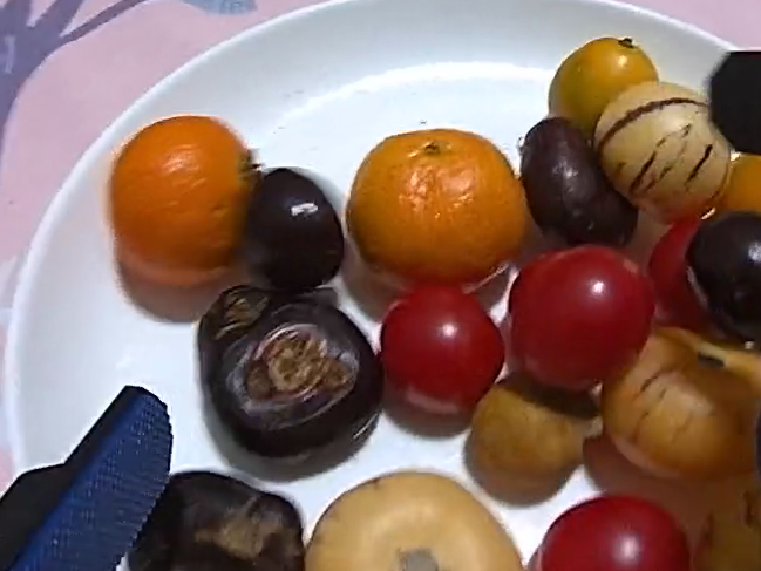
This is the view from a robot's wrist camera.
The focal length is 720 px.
How wide does the hand have to open to take the red tomato near (579, 303)? Give it in cm. Say it as you would aloud.
=> three centimetres
Between the fruit near (182, 181) and the red tomato near (579, 303), what's closest to the camera?
=> the red tomato
